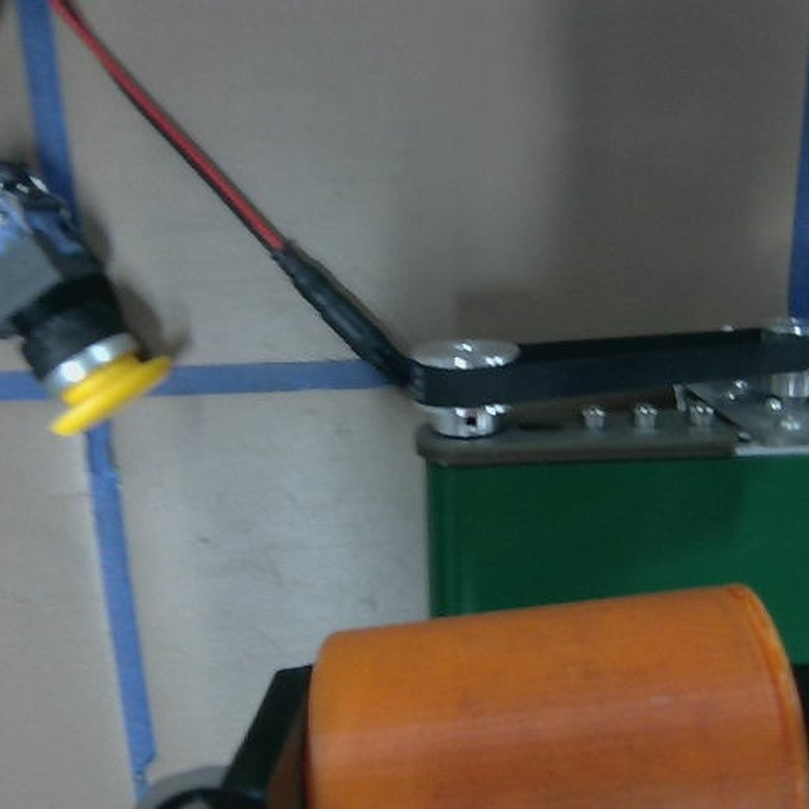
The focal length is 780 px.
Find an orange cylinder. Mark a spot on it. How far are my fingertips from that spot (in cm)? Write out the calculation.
Where the fingertips would meet: pixel (540, 687), depth ≈ 16.0 cm
Orange cylinder: pixel (646, 700), depth ≈ 12.3 cm
Forward = object depth - fingertip depth = 12.3 - 16.0 = -3.7 cm
Right of the fingertips ≈ 1.4 cm
Down from the fingertips ≈ -1.1 cm
Distance = sqrt(forward^2 + right^2 + down^2) = sqrt((-3.7)^2 + 1.4^2 + (-1.1)^2) = 4.1 cm
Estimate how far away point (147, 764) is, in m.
0.297
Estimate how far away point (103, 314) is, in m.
0.233
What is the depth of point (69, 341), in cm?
22.6
